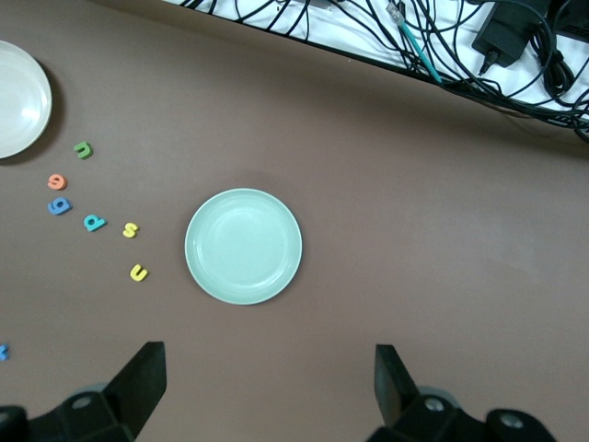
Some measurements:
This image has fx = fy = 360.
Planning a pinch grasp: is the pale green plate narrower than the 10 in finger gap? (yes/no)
Yes

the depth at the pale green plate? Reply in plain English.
The camera is 24.7 in from the pale green plate.

